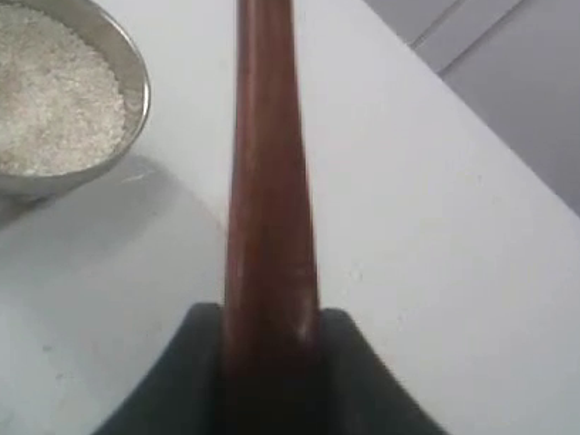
Is the spoon near (262, 90) or pixel (478, 58) the nearer one?
Answer:
The spoon near (262, 90) is closer.
Depth to pixel (512, 290), please. A rough figure will do.
Answer:
About 59 cm from the camera.
What is the true 3D distance from the spoon near (262, 90) to pixel (549, 255)? A rough figure will do.
Answer:
Around 58 cm, point to point.
Determine whether pixel (549, 255) is located at a distance greater than 100 cm from the camera. True or false?
Answer:
False
Identify whichever of pixel (339, 49) and pixel (40, 306) lies farther from the camera.
Answer:
Pixel (339, 49), I'd say.
ok so pixel (272, 368) and pixel (148, 196), which one is further away from the camera in this shot
Answer:
Pixel (148, 196) is farther.
What's the as-the-crow-flies distance from pixel (148, 196) to pixel (512, 290)? A rough figure will do.
Answer:
About 32 cm, straight-line.
How much distance lies between pixel (40, 306) and pixel (478, 58), point to point? A rough figure will do.
Answer:
They're about 99 cm apart.
